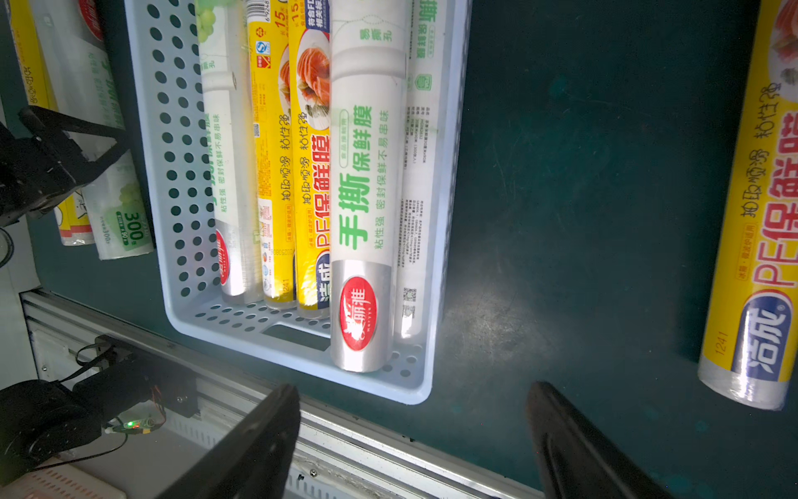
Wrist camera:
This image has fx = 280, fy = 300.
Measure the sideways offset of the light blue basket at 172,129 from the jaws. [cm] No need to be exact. 21 centimetres to the left
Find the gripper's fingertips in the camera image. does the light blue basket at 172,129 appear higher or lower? higher
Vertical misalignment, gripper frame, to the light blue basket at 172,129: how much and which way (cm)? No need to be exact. 6 centimetres up
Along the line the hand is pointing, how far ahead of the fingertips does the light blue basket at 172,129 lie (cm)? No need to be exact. 19 centimetres
